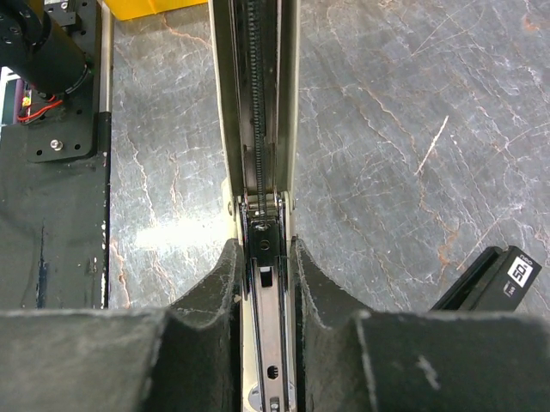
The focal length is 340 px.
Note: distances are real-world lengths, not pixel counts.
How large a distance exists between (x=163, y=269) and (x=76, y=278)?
0.270 ft

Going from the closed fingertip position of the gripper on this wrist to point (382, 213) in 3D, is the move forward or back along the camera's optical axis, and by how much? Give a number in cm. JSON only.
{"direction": "forward", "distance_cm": 15.0}

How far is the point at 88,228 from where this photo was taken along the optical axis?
318 millimetres

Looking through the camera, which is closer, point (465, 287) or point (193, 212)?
point (465, 287)

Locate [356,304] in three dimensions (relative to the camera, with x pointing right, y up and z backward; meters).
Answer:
(0.020, -0.024, -0.081)

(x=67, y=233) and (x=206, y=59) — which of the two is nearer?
(x=67, y=233)

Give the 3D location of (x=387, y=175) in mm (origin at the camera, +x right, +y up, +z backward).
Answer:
(104, 28, -307)

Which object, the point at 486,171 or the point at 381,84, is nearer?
the point at 486,171

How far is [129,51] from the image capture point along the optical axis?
370 mm

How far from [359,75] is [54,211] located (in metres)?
0.331

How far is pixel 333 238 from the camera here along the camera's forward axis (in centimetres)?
29.7

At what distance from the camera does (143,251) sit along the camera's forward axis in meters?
0.309

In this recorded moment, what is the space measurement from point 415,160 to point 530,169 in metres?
0.100

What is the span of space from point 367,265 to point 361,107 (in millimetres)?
153

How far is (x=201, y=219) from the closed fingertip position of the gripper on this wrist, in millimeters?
175

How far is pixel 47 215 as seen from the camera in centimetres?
32.4

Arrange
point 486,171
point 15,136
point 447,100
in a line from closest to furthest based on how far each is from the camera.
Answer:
point 486,171
point 447,100
point 15,136

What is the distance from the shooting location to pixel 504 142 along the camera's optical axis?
0.306 metres

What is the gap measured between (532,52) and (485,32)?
0.159 feet

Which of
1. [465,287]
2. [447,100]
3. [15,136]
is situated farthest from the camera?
[15,136]

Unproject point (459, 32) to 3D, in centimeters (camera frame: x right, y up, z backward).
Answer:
(19.0, 17.9, -34.0)

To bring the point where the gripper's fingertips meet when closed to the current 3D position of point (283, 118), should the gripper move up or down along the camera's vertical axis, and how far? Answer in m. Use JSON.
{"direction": "up", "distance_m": 0.046}

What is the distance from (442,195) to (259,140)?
0.245 metres

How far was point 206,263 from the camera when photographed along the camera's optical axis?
301 millimetres

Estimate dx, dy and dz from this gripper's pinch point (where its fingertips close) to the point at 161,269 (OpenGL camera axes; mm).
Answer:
(-99, -39, -154)

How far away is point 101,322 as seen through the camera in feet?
0.111

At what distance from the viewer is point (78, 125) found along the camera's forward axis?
1.110ft
